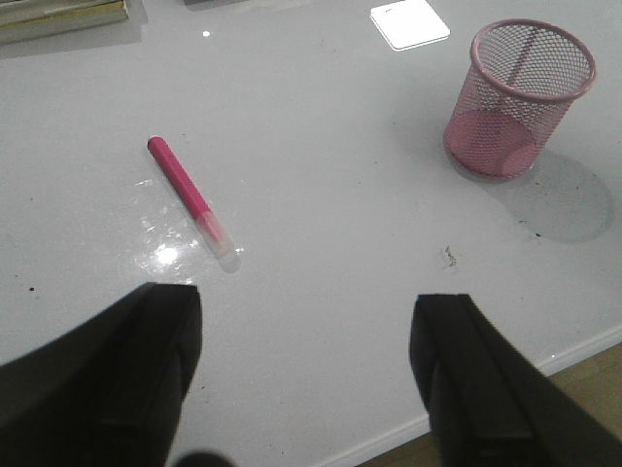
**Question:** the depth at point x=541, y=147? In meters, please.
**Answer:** Approx. 0.392 meters

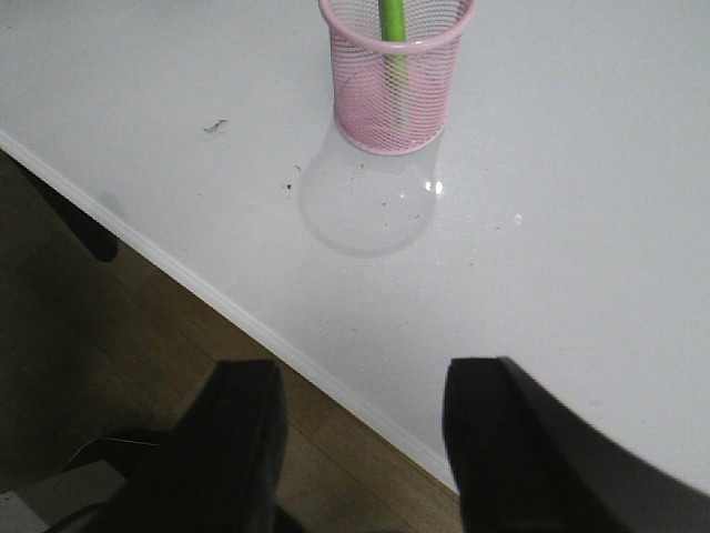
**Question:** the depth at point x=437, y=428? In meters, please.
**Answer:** Approx. 0.300 meters

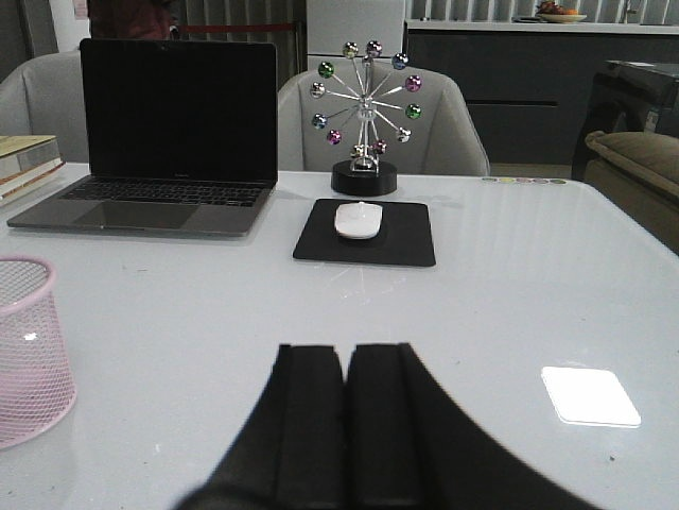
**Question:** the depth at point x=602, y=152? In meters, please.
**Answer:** Approx. 1.579 meters

